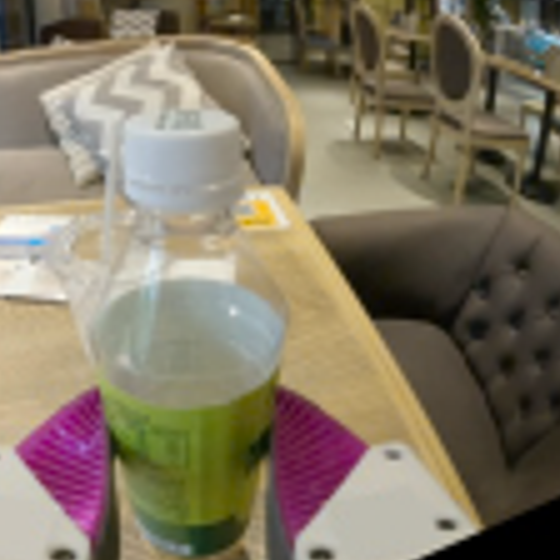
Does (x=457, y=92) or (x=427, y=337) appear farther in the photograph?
(x=457, y=92)

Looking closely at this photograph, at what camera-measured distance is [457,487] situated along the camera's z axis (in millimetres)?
254

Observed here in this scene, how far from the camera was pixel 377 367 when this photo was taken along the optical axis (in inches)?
13.56

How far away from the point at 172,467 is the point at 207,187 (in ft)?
0.251

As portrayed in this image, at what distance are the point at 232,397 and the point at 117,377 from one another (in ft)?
0.090

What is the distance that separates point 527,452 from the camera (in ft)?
1.734

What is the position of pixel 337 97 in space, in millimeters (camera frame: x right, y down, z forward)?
(646, -1824, 4180)

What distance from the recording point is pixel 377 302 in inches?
30.17

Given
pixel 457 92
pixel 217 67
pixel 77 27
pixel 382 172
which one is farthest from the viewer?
pixel 77 27

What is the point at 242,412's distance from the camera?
4.16 inches

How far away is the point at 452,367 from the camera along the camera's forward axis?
709 mm

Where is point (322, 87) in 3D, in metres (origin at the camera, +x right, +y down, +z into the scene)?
(0.548, -2.134, 4.600)

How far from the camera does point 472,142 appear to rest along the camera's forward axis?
202.3 centimetres

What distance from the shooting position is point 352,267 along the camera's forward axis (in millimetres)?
732

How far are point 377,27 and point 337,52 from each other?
337.1 cm

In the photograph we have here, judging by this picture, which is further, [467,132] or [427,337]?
[467,132]

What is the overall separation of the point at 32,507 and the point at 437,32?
2.480 meters

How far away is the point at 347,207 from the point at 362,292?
149.5cm

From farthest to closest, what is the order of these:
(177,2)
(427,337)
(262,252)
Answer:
1. (177,2)
2. (427,337)
3. (262,252)

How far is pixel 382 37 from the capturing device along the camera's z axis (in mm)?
2323

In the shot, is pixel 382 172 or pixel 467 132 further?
pixel 382 172

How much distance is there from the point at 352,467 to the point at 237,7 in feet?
19.162

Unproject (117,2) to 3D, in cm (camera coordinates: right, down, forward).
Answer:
(-154.6, -278.6, 353.2)
